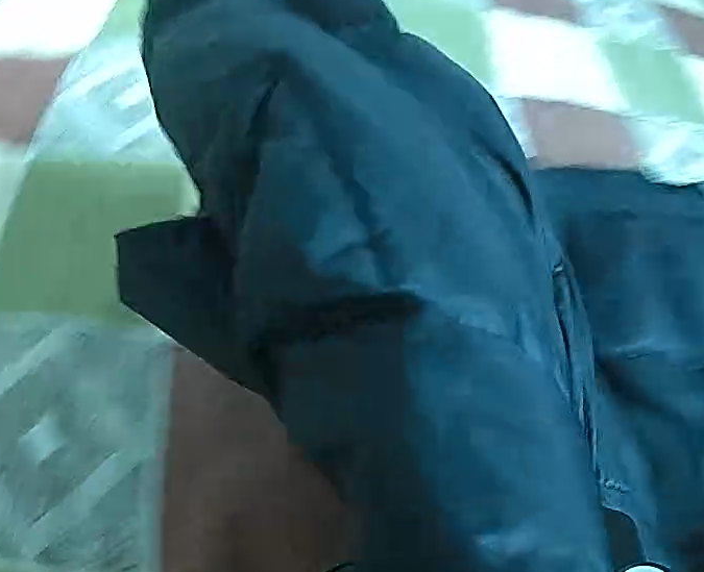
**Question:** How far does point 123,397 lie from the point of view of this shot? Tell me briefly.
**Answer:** Estimated at 249mm.

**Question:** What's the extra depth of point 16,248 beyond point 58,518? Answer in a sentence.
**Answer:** The gap is 70mm.

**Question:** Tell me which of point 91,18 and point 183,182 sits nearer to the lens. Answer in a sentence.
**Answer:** It looks like point 183,182 is nearer.

